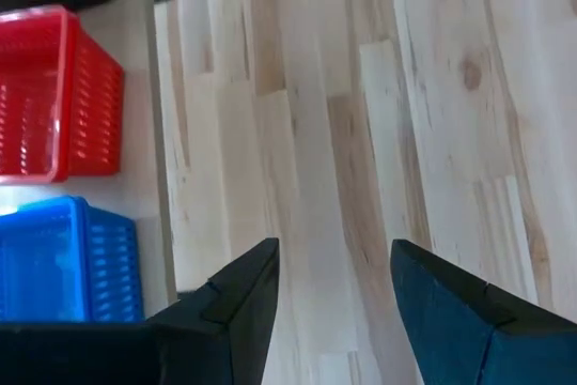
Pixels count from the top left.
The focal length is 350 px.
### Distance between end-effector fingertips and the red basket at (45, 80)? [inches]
13.1 in

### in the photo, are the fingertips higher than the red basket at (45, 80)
no

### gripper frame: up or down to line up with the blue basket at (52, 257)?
down

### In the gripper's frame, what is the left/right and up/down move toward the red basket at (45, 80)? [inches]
left by 9.6 in, up by 1.9 in

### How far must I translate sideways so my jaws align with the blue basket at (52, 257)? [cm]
left by 22.6 cm

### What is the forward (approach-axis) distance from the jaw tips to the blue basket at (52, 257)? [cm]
15.4 cm

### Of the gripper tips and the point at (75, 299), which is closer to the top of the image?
the gripper tips

